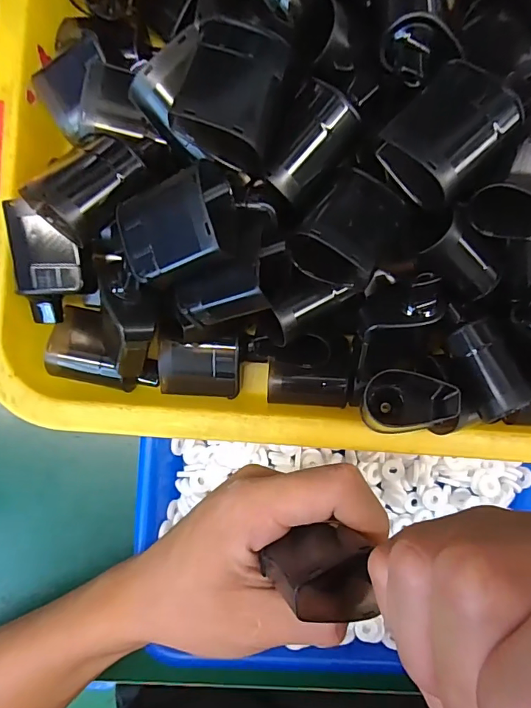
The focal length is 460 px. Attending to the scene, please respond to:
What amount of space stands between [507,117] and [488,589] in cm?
16.4

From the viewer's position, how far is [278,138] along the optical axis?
192 mm

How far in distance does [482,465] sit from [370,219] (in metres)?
0.169

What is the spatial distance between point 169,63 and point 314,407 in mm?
159

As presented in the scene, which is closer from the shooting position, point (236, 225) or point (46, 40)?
point (236, 225)

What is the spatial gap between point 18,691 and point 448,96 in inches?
12.18

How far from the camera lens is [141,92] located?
0.200 meters

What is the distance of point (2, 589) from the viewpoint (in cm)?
28.2

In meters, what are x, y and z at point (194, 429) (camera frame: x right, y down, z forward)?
(-0.034, 0.037, 0.221)

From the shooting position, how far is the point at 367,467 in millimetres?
260

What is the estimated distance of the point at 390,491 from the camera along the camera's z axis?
0.265 metres

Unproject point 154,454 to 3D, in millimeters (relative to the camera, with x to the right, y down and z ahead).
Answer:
(-63, 59, 260)

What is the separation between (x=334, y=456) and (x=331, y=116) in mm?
171

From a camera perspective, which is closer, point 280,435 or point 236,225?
point 236,225

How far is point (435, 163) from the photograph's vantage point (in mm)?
170

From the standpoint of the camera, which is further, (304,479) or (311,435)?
(311,435)

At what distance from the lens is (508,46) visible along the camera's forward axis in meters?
0.201

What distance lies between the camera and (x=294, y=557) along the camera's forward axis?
160mm

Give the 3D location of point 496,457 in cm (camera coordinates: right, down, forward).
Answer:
(11.7, 5.2, 21.7)

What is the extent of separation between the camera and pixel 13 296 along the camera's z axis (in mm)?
235

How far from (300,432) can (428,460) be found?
87 mm

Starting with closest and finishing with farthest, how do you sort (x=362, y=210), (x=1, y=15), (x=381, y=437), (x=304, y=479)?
(x=304, y=479)
(x=362, y=210)
(x=381, y=437)
(x=1, y=15)

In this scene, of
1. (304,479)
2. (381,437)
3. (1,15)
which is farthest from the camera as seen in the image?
(1,15)
